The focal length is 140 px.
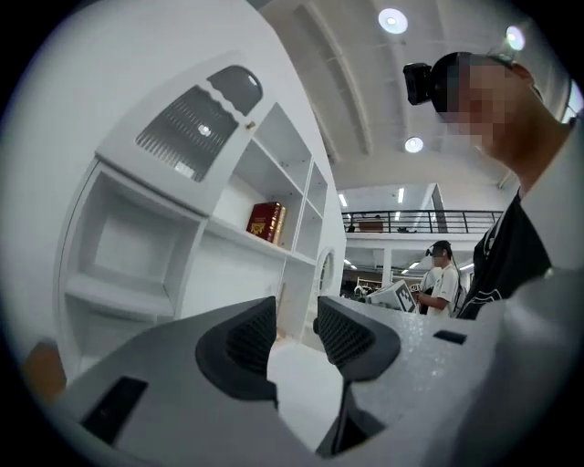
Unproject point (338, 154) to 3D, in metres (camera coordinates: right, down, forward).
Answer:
(1.815, -3.116, 5.071)

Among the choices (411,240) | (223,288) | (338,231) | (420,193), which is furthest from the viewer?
(420,193)

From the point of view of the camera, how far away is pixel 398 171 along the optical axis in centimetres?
424.9

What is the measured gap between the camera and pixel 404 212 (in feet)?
13.579

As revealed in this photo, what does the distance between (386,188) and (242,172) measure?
5883 millimetres

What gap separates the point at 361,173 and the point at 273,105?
5675mm

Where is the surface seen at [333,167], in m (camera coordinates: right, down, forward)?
(1.714, -2.792, 5.630)

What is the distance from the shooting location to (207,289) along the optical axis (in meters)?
0.506

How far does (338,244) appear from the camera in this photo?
2.175 metres

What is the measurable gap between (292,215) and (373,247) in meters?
3.952

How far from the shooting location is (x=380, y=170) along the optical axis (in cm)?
460.4

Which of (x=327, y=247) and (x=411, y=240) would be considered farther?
(x=411, y=240)

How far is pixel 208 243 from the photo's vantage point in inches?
20.55

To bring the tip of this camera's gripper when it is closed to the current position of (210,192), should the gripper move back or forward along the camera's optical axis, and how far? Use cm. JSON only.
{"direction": "forward", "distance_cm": 19.4}

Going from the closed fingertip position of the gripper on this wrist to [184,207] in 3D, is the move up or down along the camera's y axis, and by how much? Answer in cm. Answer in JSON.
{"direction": "up", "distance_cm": 10.7}

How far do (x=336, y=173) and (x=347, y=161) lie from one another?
70.1 cm

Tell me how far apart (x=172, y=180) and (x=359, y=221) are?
202.69 inches

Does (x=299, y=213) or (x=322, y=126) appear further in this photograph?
(x=322, y=126)

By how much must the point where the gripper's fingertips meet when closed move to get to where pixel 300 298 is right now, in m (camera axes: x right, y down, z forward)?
(0.030, 0.368, 0.689)

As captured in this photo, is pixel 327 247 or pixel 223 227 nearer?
pixel 223 227

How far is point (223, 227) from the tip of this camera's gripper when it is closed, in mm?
354

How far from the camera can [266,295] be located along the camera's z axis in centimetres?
80.1

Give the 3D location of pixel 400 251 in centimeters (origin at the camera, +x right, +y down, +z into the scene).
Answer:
(322.7, 63.2, 359.2)

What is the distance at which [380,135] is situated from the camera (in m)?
3.768

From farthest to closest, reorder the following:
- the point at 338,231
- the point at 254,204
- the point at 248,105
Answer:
the point at 338,231 → the point at 254,204 → the point at 248,105

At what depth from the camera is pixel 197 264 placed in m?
0.480

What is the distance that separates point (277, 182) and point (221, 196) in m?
0.272
